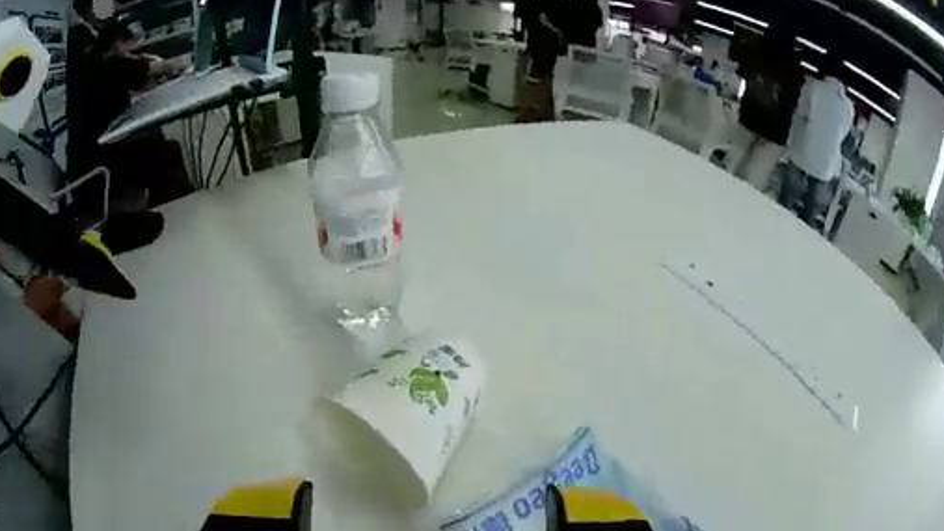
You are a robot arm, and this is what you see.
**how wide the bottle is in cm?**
4.9

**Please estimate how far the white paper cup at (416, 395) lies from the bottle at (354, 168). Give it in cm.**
12.6

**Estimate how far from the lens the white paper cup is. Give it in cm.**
17.7

